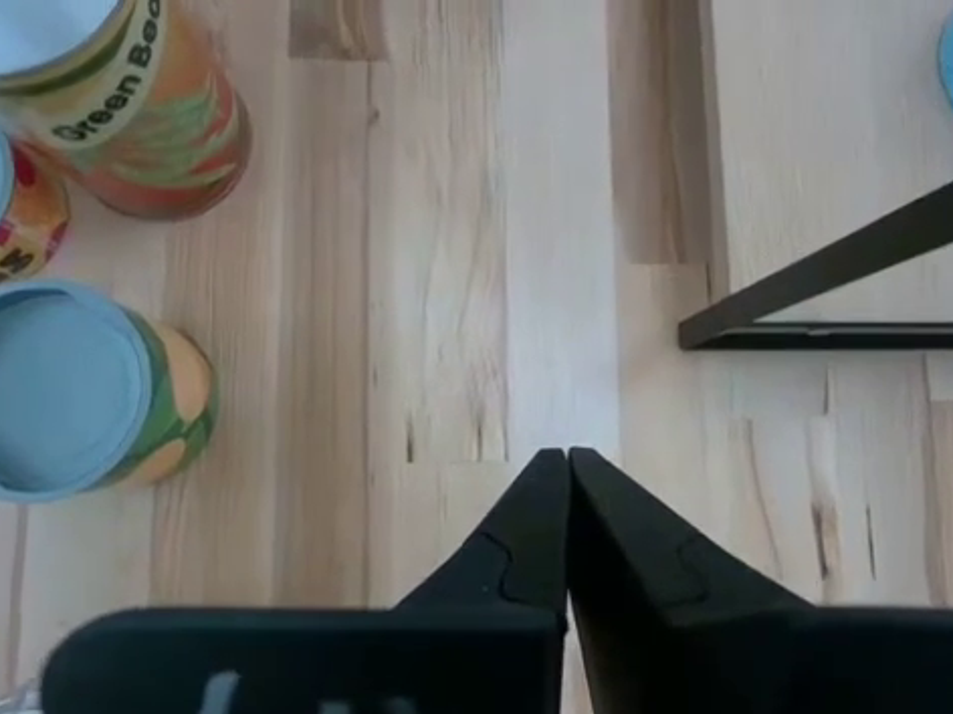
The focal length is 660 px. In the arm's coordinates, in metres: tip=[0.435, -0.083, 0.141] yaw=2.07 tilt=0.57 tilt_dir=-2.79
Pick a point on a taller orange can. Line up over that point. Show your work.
Taller orange can: pixel (97, 71)
Where the gripper would land: (494, 493)
Gap right in the image ≈ -0.111 m
Gap up in the image ≈ 0.105 m
Image right, in the arm's axes = (cos(yaw), sin(yaw)) = (cos(2.07), sin(2.07)) = (-0.479, 0.878)
Image up, in the arm's axes = (-sin(yaw), cos(yaw)) = (-0.878, -0.479)
Move = gap right · image right + gap up · image up = -0.111 · (-0.479, 0.878) + 0.105 · (-0.878, -0.479) = (-0.039, -0.148) m
Goal = tip + move = (0.435, -0.083) + (-0.039, -0.148) = (0.396, -0.231) m
Distance to move = √((-0.039)² + (-0.148)²) = 0.153 m
Lined up already (within 0.02 m)? 0.153 ≥ 0.02, so no
